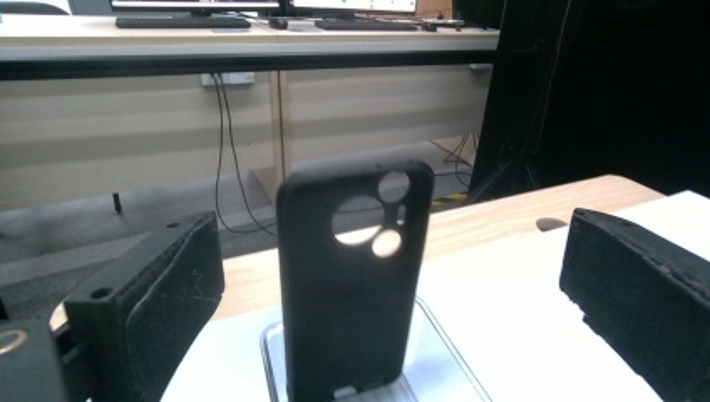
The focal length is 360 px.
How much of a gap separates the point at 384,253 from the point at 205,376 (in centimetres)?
16.3

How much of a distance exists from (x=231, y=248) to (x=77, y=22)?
0.934 meters

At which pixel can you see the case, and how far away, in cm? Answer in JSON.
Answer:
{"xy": [352, 277], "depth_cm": 19.5}

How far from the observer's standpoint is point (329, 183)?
161mm

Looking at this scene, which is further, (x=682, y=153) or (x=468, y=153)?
(x=468, y=153)

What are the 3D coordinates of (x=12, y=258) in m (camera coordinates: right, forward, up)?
(-1.278, 1.344, -0.216)

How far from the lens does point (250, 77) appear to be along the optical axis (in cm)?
126.3

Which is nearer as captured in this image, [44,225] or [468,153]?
[44,225]

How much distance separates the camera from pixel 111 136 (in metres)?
1.161

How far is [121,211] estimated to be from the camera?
1616mm

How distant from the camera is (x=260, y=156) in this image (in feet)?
4.728

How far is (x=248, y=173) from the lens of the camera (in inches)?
74.11

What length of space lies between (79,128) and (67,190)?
0.221 metres

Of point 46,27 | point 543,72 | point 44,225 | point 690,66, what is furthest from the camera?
point 44,225

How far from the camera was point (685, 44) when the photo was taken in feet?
3.113

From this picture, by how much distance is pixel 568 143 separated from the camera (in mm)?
1342

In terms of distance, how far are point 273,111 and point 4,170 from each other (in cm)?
83.2

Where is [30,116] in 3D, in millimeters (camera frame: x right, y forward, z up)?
(-940, 1043, 244)
